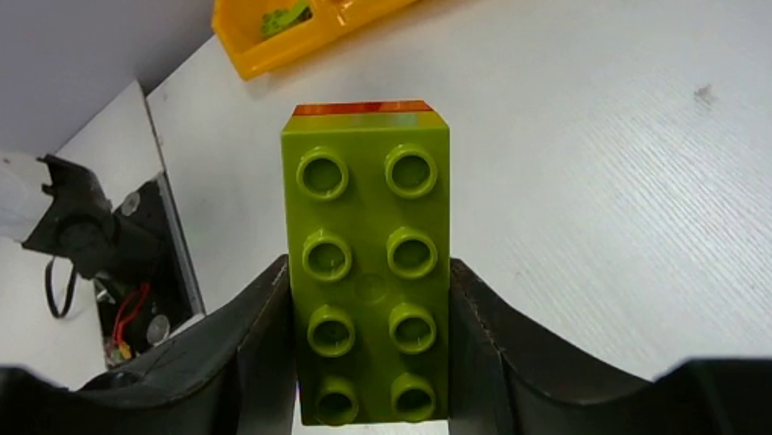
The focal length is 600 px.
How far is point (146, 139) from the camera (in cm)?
73.3
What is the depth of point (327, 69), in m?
0.620
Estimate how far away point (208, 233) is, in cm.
61.0
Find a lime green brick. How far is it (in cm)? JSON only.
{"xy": [367, 279], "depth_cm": 11.6}
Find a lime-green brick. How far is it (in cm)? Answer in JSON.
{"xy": [368, 248], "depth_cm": 11.4}
